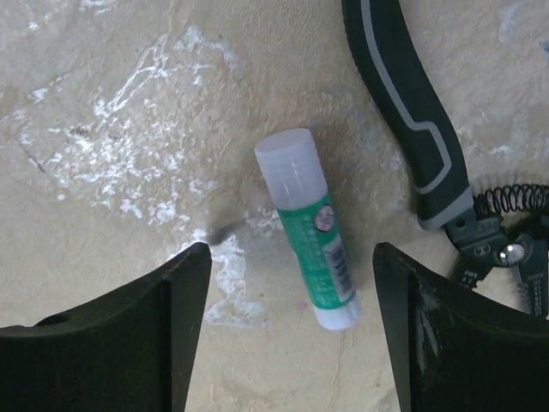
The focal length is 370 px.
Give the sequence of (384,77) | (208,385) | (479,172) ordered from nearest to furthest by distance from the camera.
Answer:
(384,77) → (479,172) → (208,385)

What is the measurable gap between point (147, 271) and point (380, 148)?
11.3cm

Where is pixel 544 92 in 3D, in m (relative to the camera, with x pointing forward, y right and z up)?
(0.118, 0.090, 0.038)

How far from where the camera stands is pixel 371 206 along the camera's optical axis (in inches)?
5.69

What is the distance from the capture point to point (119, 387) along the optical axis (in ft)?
0.294

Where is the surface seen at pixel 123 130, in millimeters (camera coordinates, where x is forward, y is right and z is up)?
(138, -55, 27)

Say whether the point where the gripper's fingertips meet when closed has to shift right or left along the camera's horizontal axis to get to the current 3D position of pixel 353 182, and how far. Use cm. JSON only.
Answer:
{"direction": "right", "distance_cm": 2.3}

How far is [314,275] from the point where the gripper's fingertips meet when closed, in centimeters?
1.1

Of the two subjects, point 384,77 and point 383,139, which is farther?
point 383,139

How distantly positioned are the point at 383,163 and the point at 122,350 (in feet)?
0.336

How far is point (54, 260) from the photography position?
0.561 ft

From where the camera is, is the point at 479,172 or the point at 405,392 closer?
the point at 405,392

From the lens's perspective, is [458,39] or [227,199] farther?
[227,199]

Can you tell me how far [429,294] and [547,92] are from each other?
3.20 inches

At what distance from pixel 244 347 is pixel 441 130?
0.454ft

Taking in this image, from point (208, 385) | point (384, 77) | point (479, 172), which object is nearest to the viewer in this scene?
point (384, 77)

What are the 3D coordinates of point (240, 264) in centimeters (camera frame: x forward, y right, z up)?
(16.4, -1.5, -2.6)

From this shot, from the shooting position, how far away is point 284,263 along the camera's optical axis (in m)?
0.161

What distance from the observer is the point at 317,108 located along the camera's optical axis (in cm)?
12.8

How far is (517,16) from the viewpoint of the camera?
109mm

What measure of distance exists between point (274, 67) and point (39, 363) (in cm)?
10.1

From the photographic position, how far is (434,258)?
15.4cm

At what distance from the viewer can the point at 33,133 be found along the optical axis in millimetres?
142

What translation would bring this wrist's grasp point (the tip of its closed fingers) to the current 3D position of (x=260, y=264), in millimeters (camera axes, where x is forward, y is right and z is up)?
(15, -13, 3)

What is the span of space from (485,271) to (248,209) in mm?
100

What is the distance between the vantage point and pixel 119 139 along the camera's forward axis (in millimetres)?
140

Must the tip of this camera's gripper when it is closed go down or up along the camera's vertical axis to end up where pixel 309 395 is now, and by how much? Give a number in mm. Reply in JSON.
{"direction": "down", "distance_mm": 77}
